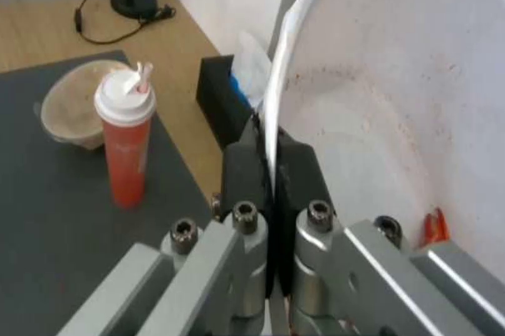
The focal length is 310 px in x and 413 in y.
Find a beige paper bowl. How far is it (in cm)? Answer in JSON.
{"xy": [69, 110], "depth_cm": 62.6}
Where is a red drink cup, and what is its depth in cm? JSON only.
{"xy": [124, 141], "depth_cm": 47.2}
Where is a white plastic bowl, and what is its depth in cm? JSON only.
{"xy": [411, 95], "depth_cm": 20.8}
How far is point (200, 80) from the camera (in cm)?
76.8
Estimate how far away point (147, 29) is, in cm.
93.4
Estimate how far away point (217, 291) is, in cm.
7.1
